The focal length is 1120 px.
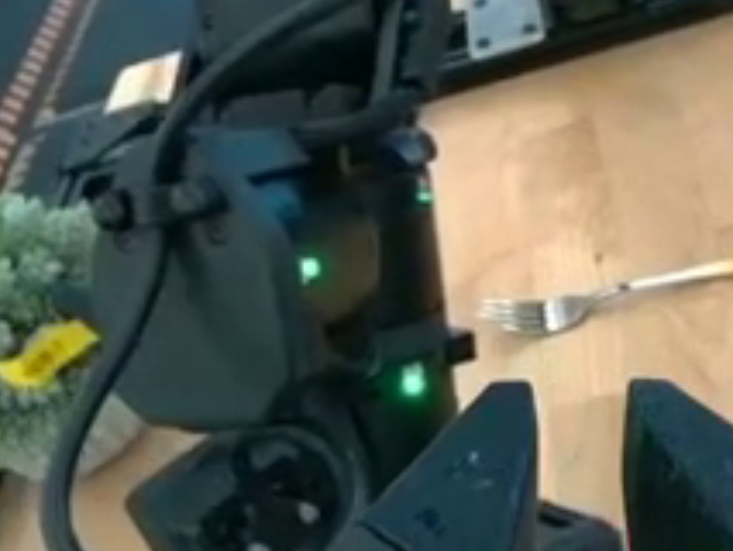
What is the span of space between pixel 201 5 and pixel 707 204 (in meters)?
0.303

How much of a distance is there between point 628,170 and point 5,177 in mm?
2313

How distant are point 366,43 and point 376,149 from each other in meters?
0.034

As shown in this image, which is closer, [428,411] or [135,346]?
[135,346]

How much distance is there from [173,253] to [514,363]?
0.270 m

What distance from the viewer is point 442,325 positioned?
36.9 cm

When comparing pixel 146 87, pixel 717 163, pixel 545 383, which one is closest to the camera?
pixel 545 383

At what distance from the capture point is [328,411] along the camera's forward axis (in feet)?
1.100

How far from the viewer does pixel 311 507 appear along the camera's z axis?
1.098ft

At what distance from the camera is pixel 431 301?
365 millimetres

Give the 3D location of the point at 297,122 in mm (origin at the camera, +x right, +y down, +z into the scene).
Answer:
(-19, -45, 333)

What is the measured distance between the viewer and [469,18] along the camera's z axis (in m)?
0.736

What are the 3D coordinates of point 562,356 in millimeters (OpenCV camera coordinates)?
(93, 38, 520)

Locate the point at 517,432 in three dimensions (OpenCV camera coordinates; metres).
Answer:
(0.013, 0.013, 0.093)

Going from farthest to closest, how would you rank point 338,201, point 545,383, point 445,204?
1. point 445,204
2. point 545,383
3. point 338,201

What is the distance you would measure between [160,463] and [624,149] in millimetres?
299

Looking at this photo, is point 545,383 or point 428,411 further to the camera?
point 545,383

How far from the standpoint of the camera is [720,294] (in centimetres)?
50.9

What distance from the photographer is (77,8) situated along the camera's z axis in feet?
10.799

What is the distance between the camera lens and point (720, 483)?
8.0cm

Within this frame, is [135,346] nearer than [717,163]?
Yes

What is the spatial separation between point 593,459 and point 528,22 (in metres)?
0.341

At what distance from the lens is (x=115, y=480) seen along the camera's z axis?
1.895 feet
